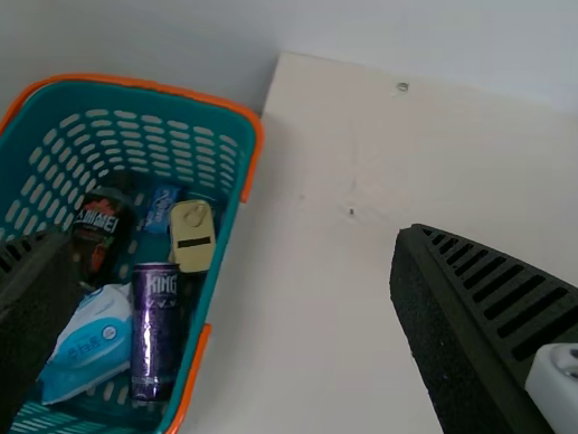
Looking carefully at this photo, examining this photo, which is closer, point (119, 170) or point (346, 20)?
point (346, 20)

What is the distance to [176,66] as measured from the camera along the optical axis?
65.0 centimetres

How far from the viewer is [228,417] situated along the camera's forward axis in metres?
0.393

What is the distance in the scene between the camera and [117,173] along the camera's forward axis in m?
0.603

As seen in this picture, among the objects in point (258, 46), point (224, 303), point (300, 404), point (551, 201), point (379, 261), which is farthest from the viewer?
point (258, 46)

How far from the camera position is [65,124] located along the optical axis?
0.506 meters

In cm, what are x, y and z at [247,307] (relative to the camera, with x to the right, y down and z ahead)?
(-4.2, 8.9, 43.7)

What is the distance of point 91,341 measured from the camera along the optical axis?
0.499m

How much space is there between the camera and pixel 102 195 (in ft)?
1.821

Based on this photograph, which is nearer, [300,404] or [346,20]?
[300,404]

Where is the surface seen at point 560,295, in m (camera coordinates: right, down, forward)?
(0.051, 0.015, 0.085)

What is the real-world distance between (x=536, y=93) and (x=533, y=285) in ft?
1.869

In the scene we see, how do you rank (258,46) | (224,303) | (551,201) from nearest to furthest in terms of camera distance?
(224,303), (551,201), (258,46)

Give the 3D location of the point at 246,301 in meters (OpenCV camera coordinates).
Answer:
(-0.043, 0.084, 0.439)

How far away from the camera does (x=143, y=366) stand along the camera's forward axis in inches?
18.59

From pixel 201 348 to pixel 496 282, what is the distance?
310 mm

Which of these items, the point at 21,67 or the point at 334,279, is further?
the point at 21,67

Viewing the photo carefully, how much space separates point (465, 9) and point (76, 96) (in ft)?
1.488

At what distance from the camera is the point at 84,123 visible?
20.74 inches

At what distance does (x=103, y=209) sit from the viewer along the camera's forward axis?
1.779 feet

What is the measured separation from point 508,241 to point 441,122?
166mm

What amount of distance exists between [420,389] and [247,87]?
471 millimetres

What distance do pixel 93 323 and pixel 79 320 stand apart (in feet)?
0.052
